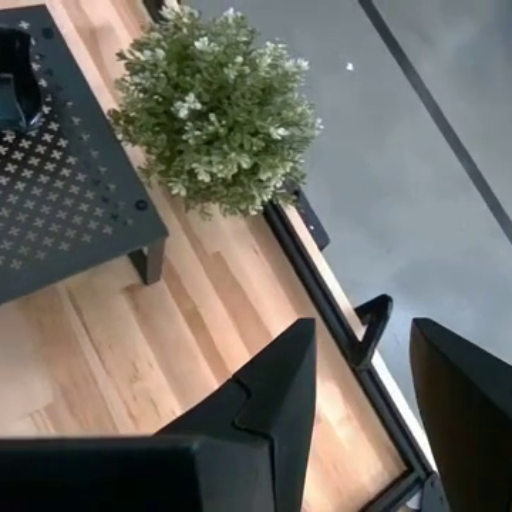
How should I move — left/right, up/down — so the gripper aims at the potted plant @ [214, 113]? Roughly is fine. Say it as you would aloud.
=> Left: eleven centimetres, then up: three centimetres.
